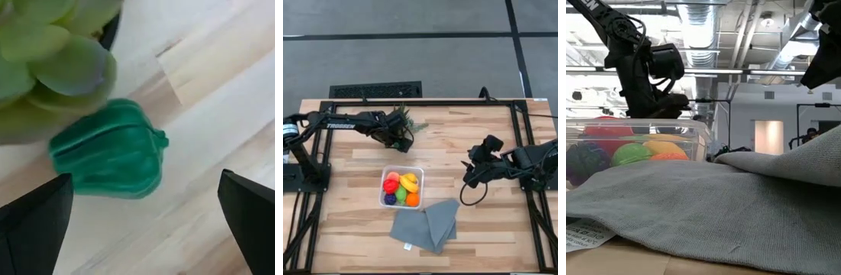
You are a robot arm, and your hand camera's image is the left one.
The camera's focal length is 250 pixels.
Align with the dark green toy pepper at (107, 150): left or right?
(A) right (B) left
B
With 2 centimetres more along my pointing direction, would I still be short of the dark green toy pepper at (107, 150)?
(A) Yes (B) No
B
